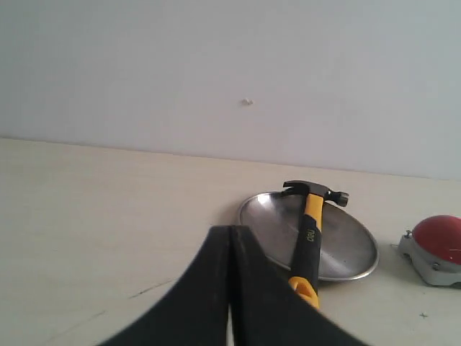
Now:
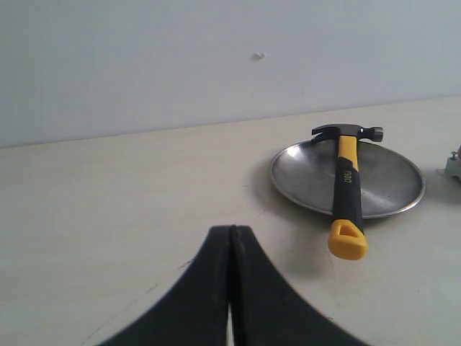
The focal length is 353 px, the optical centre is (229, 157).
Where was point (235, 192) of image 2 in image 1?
[200, 229]
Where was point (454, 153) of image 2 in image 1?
[409, 232]
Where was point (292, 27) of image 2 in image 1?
[283, 83]
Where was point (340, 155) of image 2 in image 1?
[306, 212]
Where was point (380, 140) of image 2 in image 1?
[344, 205]
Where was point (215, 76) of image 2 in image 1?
[202, 111]
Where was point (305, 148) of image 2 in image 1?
[275, 198]
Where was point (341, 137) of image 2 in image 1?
[310, 195]
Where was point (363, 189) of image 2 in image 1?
[322, 250]
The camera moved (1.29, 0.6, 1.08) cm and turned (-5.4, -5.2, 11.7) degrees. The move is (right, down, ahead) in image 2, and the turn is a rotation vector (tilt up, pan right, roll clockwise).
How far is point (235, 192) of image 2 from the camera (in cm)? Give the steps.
In image 1: (200, 229)
Lens distortion: small
Corrected for the turn = (200, 229) rotated by (5.4, 5.2, -11.7) degrees = (244, 196)
Disparity in x = 244 − 235 = 9 px, too small to triangulate
Depth ≈ 48.9 cm
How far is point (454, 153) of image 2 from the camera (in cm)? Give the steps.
In image 1: (409, 232)
Lens distortion: small
Corrected for the turn = (409, 232) rotated by (5.4, 5.2, -11.7) degrees = (458, 158)
Disparity in y = 158 − 153 = 5 px, too small to triangulate
Depth ≈ 48.6 cm
